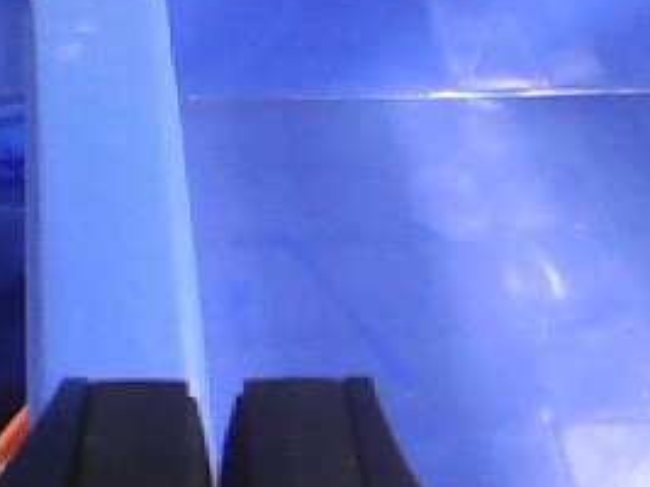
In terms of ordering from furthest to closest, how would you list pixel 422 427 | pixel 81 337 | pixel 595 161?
1. pixel 595 161
2. pixel 422 427
3. pixel 81 337

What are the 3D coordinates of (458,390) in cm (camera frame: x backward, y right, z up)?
(-36.2, 3.8, -4.2)

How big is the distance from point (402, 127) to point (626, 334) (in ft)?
0.309

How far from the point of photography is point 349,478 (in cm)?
9.7

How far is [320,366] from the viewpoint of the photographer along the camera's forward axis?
365 mm

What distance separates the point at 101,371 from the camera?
0.522 ft

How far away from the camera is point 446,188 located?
39.9 centimetres

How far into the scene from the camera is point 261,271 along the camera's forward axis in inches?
14.53

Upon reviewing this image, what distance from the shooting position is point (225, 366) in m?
0.356

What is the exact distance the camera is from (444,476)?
348 millimetres

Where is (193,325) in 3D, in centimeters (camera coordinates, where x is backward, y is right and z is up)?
(-16.6, -1.8, -1.1)

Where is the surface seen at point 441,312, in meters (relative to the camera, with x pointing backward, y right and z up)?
(-0.375, 0.034, -0.020)

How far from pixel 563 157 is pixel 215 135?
0.117 meters

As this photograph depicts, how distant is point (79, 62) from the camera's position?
0.181 metres

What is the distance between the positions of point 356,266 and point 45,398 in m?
0.223

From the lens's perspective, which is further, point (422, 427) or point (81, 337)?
point (422, 427)

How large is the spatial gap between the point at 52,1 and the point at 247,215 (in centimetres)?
19.4

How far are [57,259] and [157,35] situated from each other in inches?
1.66

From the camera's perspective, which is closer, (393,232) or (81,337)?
(81,337)

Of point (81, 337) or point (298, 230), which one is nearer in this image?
point (81, 337)

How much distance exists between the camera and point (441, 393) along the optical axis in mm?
360

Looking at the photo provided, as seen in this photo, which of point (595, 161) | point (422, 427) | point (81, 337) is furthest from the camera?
point (595, 161)

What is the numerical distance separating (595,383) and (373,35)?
0.124m
